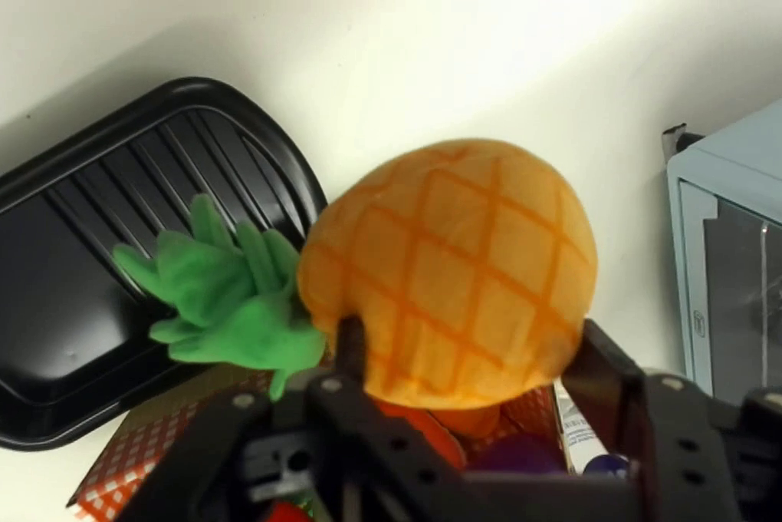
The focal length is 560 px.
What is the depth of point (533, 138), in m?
0.370
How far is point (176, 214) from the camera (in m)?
0.328
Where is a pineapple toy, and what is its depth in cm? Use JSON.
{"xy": [449, 254], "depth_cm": 14.9}
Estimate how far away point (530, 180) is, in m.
0.154
